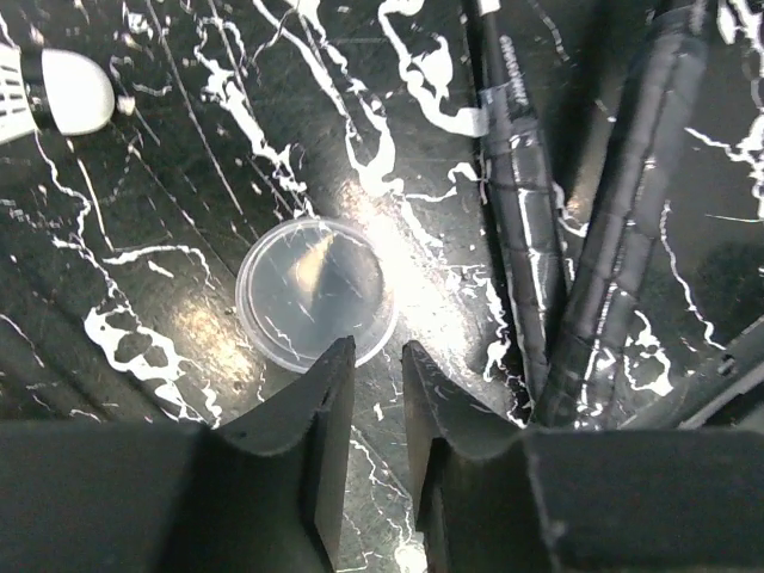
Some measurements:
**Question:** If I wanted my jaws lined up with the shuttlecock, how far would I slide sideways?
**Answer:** It's 10.7 cm left.

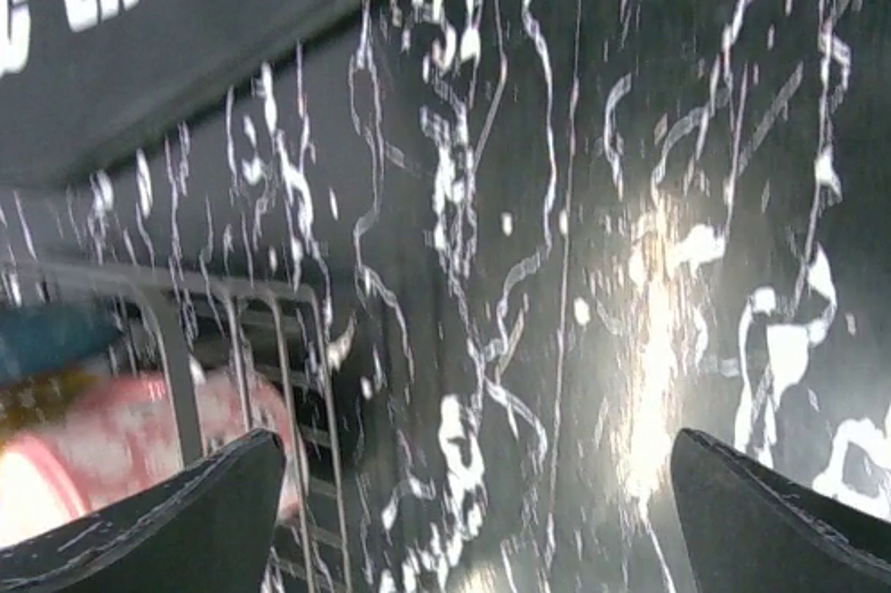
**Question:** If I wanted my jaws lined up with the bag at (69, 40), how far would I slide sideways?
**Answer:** It's 25.8 cm left.

